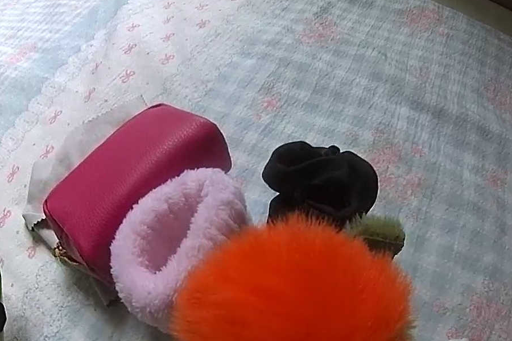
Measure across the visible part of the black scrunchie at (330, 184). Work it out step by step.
True size: about 5.7 cm
Edge pixels: (263, 178), (377, 190)
Size in the image = sqrt((377 - 263)^2 + (190 - 178)^2) = 115 px
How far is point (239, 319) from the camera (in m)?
0.079
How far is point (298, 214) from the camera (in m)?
0.158
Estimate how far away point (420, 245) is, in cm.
18.9
